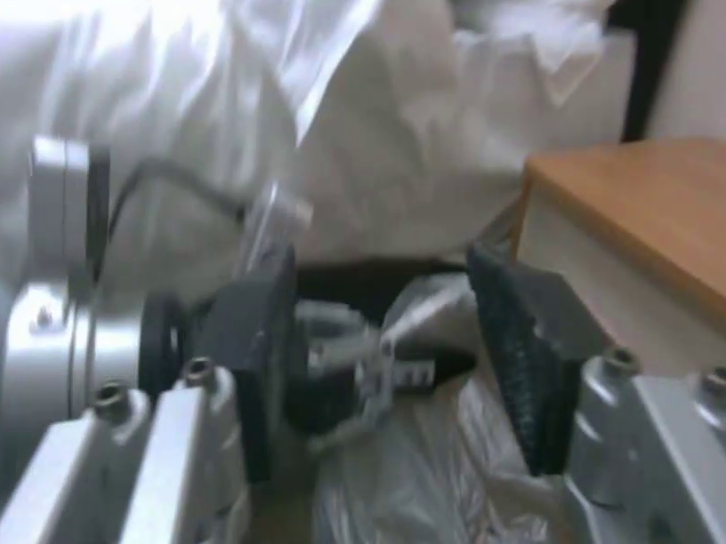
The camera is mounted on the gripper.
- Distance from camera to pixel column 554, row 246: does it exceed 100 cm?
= no
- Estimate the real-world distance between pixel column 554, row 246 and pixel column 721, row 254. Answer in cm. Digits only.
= 15.5
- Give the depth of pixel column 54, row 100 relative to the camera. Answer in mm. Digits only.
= 266
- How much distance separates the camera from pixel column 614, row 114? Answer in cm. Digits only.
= 68.8
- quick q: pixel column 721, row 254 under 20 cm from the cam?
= no
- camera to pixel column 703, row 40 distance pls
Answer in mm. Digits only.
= 639
